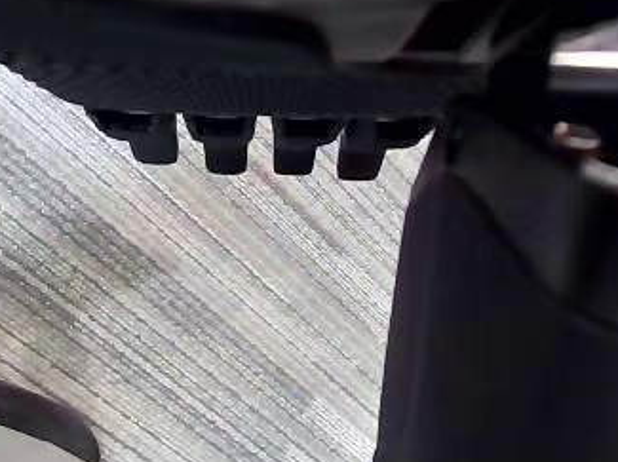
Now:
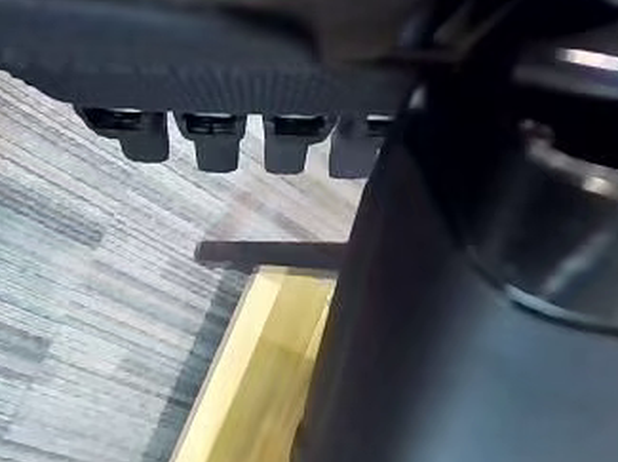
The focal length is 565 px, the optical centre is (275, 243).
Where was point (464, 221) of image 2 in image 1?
on the gripper
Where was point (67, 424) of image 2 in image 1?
out of view
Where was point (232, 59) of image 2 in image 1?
on the gripper
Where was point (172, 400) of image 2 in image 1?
out of view
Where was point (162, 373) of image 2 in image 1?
out of view
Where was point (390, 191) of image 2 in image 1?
on the gripper
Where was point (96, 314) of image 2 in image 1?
out of view
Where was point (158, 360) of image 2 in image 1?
out of view
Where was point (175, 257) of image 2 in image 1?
out of view
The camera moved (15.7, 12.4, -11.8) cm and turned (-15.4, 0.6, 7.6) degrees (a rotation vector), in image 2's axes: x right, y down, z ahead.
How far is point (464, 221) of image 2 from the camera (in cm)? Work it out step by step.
In image 1: it moves with the camera, so can't triangulate
Depth ≈ 3.7 cm
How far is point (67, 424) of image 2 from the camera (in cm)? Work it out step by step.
In image 1: out of view, so can't triangulate
Depth ≈ 54.9 cm
